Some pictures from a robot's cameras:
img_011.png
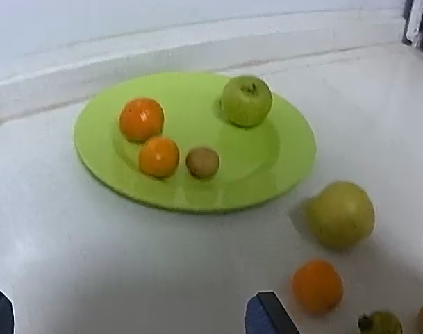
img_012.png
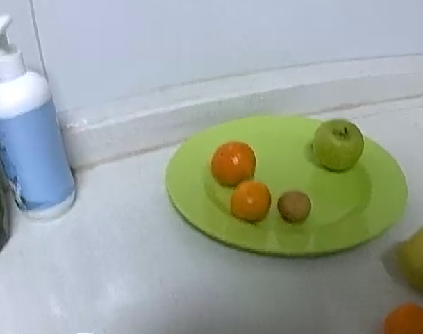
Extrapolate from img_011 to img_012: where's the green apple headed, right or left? right
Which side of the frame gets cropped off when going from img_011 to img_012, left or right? right
